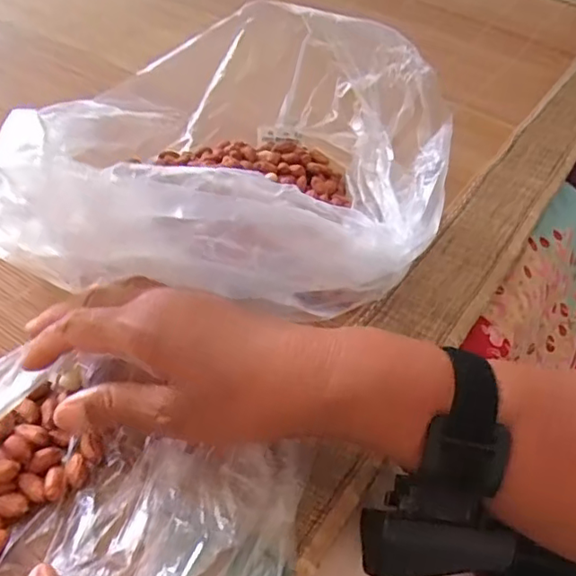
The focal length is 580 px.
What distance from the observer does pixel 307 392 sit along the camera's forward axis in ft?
0.828

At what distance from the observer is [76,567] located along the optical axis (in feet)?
0.831

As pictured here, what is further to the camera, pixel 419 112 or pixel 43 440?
pixel 419 112

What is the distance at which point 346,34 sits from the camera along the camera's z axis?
0.403 meters

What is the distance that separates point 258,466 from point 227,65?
0.986ft

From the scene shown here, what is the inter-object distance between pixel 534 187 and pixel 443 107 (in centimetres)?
12.6

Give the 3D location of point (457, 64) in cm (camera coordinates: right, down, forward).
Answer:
(17.3, -22.9, 58.9)

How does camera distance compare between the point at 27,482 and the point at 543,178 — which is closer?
the point at 27,482

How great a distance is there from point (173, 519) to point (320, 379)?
0.285 feet

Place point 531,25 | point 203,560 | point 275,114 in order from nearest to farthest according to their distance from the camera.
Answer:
point 203,560 < point 275,114 < point 531,25

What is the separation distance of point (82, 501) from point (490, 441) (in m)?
0.189

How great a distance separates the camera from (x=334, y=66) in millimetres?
425

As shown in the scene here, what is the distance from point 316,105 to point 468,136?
161 mm

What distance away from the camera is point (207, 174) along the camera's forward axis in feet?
1.075

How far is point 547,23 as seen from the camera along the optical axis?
0.615 meters

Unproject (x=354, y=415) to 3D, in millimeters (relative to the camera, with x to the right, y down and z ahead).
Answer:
(29, 56, 252)

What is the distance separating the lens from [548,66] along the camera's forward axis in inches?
23.65

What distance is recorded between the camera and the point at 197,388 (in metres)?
0.252

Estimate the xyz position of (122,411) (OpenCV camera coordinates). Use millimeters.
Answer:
(-74, 55, 264)

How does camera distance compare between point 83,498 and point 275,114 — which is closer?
point 83,498

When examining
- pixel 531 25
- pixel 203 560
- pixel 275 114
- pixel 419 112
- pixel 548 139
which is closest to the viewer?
pixel 203 560

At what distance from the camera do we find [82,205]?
323mm

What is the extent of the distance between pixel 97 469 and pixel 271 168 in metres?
0.238
